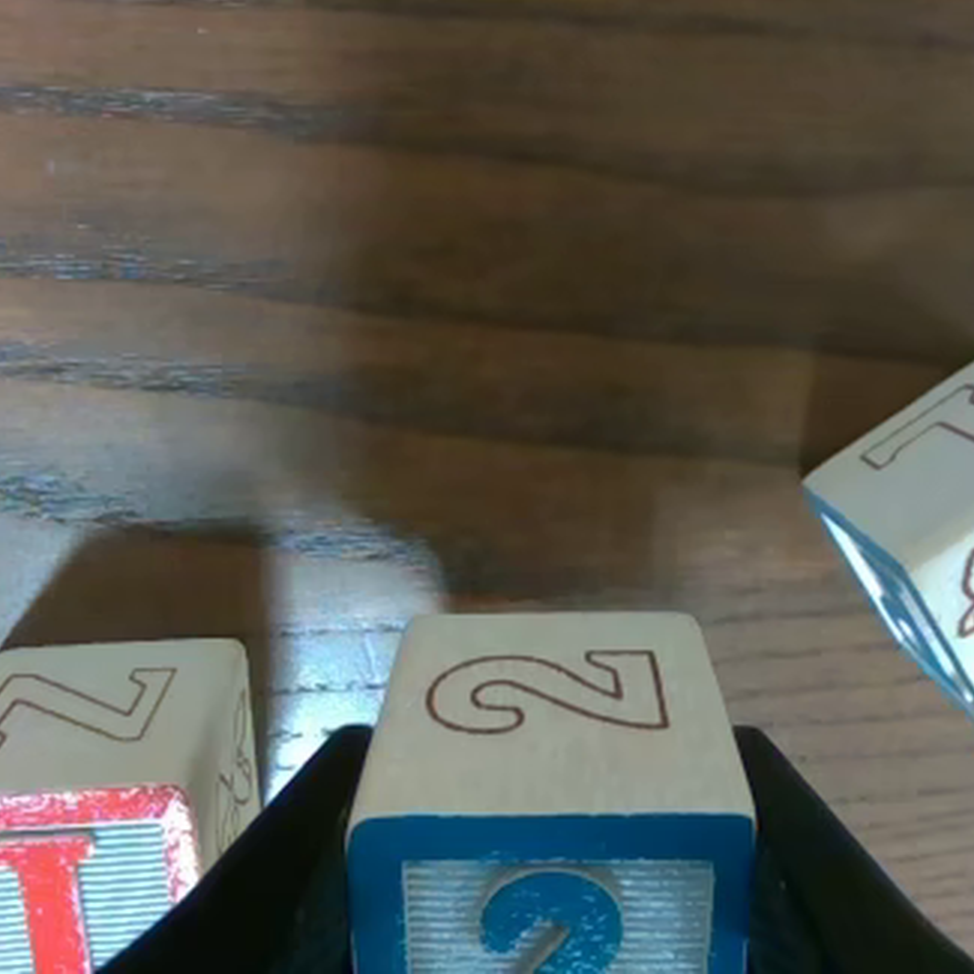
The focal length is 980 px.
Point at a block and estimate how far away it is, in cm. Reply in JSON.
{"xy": [549, 825], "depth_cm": 6.9}
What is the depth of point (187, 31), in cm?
10.1
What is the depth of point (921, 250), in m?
0.117
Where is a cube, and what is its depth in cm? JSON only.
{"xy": [49, 819], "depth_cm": 8.9}
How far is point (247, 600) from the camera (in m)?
0.118
